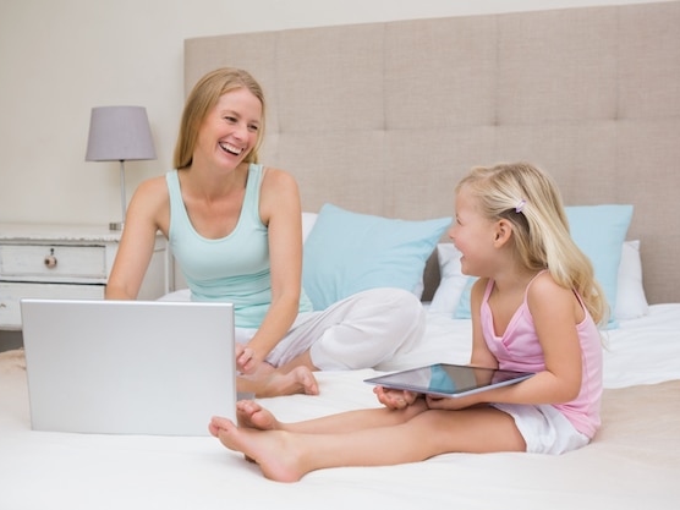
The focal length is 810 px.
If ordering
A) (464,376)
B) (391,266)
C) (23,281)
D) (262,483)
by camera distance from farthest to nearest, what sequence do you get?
1. (23,281)
2. (391,266)
3. (464,376)
4. (262,483)

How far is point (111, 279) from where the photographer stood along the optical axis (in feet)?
5.84

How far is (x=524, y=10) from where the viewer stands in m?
2.78

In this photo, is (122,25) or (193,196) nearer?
(193,196)

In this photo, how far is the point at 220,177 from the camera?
1869 mm

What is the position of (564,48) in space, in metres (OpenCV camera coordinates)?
(0.73, -0.67, 2.62)

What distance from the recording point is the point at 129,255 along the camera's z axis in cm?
181

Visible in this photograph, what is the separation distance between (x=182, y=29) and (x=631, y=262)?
6.31ft

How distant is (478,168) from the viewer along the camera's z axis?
1.48m

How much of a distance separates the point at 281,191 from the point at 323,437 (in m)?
0.79

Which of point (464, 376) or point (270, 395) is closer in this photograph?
point (464, 376)

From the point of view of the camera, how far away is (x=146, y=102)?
10.8 feet

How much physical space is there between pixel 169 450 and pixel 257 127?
2.81ft

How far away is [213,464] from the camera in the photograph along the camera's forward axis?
3.85 feet

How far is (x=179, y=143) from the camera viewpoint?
1907mm

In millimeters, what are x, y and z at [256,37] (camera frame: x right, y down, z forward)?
(-306, -795, 2945)

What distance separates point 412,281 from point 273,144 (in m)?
0.86

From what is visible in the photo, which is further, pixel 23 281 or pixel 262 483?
pixel 23 281

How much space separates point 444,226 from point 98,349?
148cm

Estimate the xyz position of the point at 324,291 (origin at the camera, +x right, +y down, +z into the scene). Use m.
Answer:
(-0.05, 0.11, 2.42)

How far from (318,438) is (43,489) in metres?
0.39

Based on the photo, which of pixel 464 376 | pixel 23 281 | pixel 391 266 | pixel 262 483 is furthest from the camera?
pixel 23 281

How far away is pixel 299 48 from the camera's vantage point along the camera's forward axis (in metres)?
2.89
